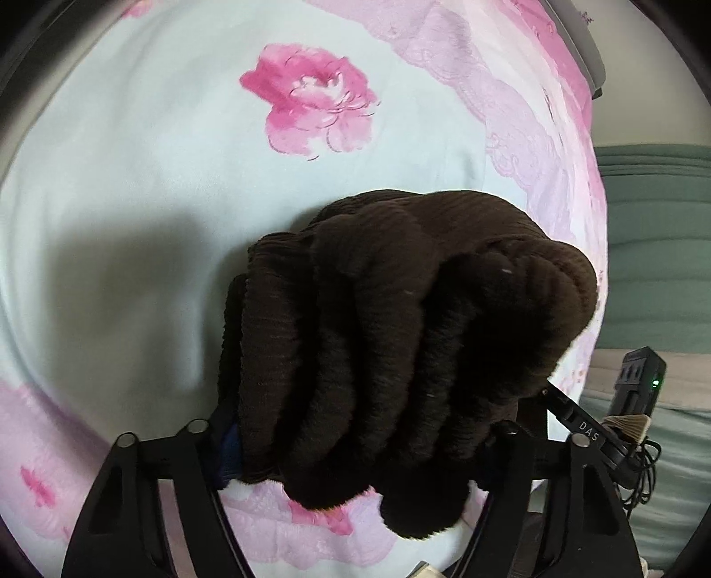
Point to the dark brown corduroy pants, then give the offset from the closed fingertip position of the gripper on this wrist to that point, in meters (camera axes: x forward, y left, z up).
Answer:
(400, 338), offset (-0.067, -0.012, 0.026)

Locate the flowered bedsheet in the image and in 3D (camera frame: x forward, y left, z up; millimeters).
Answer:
[133, 200], at (76, 85, 40)

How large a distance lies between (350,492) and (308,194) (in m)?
0.117

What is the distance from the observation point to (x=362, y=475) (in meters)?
0.079

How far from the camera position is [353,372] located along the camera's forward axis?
0.071 m

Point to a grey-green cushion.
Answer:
[658, 249]

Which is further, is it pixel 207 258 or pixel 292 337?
pixel 207 258

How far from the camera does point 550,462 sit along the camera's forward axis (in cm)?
5.9

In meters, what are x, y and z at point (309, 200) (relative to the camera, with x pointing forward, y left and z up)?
(0.109, 0.018, 0.043)

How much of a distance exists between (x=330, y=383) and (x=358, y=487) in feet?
0.144

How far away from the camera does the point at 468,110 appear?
0.530 ft

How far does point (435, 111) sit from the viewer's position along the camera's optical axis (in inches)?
5.56

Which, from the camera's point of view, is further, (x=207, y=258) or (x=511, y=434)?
(x=207, y=258)

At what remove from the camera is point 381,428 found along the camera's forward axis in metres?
0.072

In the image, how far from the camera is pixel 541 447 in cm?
6.5

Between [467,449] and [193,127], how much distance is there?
15.3 centimetres

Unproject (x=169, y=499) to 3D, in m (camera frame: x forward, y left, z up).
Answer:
(0.097, 0.103, -0.110)

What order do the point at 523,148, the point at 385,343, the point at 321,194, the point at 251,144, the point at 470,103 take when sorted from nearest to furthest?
the point at 385,343 → the point at 251,144 → the point at 321,194 → the point at 470,103 → the point at 523,148

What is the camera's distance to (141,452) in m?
0.061
